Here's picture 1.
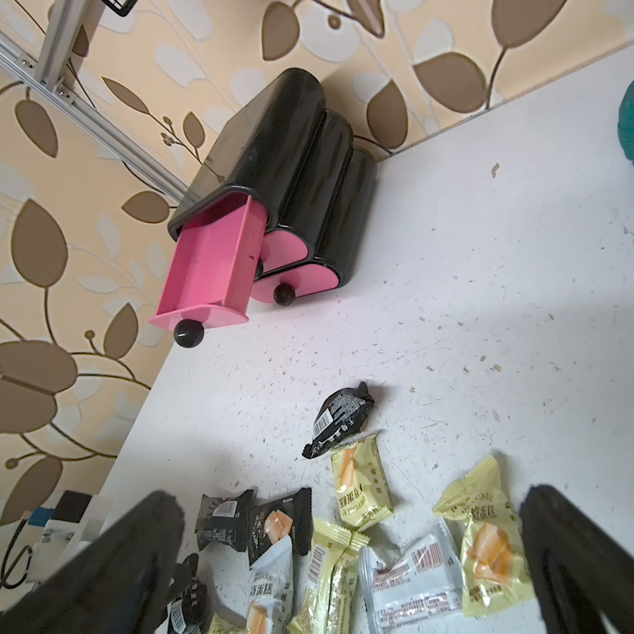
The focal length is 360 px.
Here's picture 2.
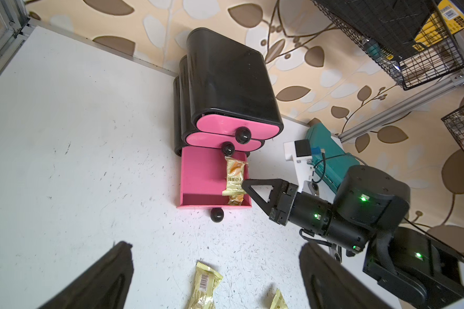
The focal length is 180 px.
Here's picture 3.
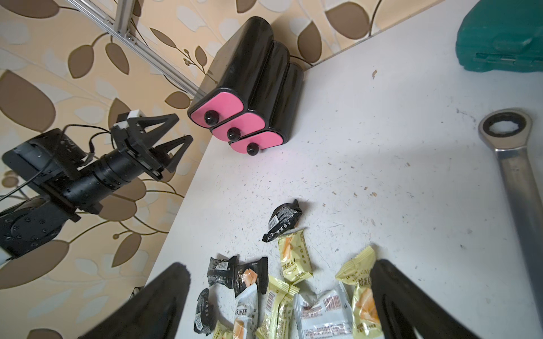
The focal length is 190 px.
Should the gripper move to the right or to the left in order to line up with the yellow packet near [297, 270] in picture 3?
Right.
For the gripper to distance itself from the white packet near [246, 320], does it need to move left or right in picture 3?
Right.
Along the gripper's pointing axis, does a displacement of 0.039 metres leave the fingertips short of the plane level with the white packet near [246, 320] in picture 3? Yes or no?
Yes.
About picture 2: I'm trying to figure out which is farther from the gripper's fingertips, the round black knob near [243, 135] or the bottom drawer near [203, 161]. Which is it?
The bottom drawer.
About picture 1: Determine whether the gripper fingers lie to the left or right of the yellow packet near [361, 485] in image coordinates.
Left.
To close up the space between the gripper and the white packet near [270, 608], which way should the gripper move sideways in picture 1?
Left.
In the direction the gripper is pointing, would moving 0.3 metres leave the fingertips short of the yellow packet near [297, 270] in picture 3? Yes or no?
No.
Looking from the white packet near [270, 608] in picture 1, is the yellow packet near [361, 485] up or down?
Up.
